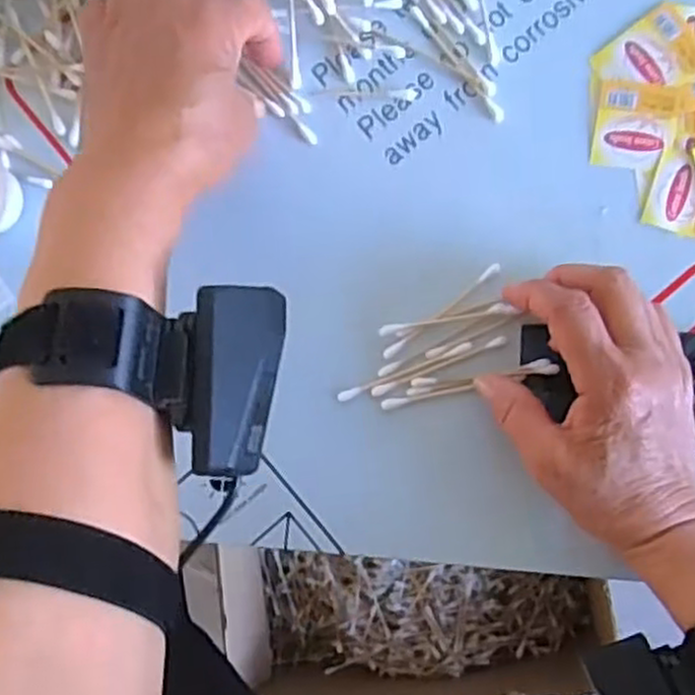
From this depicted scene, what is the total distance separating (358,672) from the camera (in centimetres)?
75.1

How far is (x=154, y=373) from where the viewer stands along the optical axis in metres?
0.29

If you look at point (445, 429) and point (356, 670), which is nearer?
point (445, 429)

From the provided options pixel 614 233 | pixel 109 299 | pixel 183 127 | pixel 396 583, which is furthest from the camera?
pixel 396 583

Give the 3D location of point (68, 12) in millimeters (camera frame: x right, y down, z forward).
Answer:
(-142, -171, 412)

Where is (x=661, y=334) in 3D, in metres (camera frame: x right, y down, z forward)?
(0.145, -0.006, 0.344)

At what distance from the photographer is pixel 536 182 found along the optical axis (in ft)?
1.28

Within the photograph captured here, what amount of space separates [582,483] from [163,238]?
20.2 cm

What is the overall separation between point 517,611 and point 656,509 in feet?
1.54

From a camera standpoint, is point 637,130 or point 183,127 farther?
point 637,130

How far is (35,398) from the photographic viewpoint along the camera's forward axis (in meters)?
0.27

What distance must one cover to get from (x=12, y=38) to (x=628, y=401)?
0.36 m

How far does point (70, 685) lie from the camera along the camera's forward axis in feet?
0.73

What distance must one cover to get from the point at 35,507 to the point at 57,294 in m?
0.08

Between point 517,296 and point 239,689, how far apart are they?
0.28m

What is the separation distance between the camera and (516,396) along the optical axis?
354 millimetres

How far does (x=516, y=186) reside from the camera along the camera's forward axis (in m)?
0.39

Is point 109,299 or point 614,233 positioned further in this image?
point 614,233

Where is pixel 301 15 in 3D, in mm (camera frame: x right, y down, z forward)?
(-22, -168, 398)

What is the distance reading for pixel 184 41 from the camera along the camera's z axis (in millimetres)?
326

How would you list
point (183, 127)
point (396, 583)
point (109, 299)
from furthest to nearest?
point (396, 583) → point (183, 127) → point (109, 299)

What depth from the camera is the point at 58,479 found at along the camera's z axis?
248mm

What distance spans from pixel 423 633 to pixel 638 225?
0.50m
